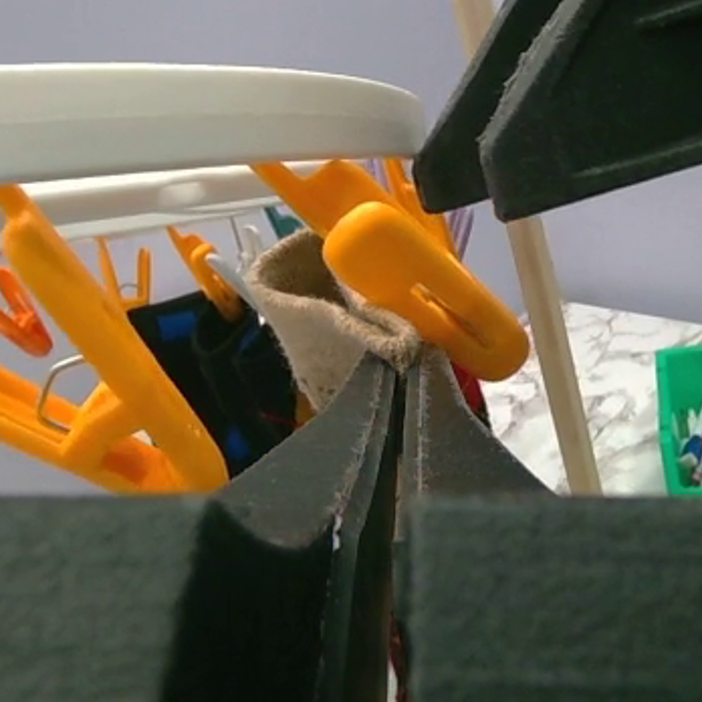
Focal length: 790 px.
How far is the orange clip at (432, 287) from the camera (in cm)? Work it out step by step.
Real size ≈ 1.4 cm
Endpoints: (409, 320), (455, 258)
Apparent size = √((455 − 409)² + (320 − 258)²) = 77 px
Depth = focal length × real size ÷ apparent size = 790 × 1.4 ÷ 77 = 14.4 cm
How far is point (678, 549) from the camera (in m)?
0.03
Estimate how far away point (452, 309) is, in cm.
14.8
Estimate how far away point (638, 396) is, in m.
0.84
